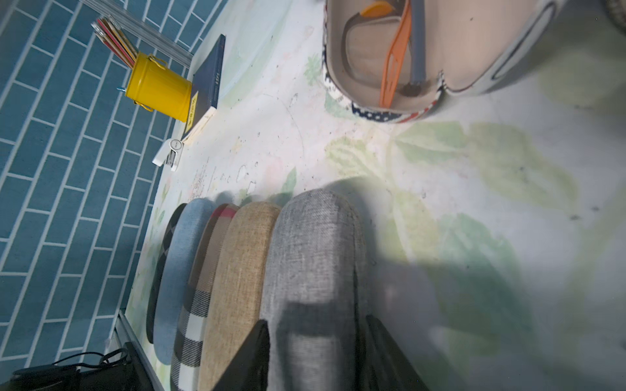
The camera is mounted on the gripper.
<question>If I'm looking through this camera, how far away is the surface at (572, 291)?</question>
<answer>roughly 7.2 centimeters</answer>
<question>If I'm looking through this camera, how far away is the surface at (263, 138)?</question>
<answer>roughly 24.2 centimeters</answer>
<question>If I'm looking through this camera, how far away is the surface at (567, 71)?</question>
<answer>roughly 8.5 centimeters</answer>
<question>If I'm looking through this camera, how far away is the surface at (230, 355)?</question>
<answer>roughly 12.4 centimeters</answer>
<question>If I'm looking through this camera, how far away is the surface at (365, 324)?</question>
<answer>roughly 9.4 centimeters</answer>
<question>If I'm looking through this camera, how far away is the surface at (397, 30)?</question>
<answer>roughly 10.6 centimeters</answer>
